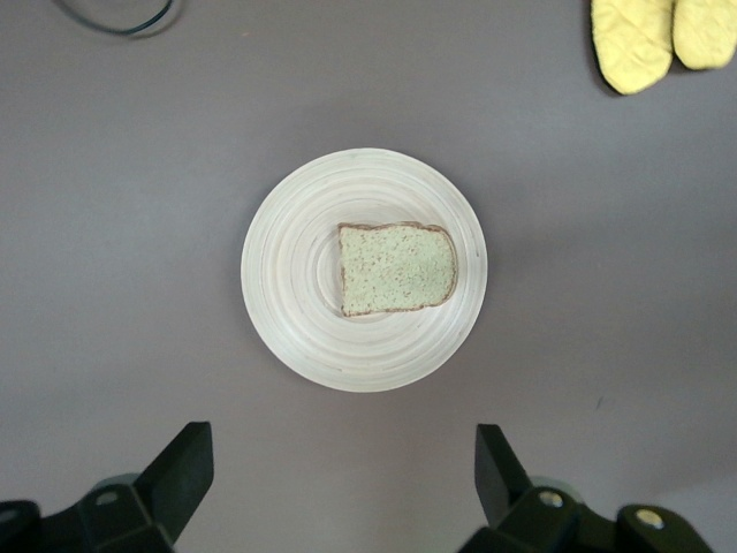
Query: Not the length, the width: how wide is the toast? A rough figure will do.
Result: 14 centimeters
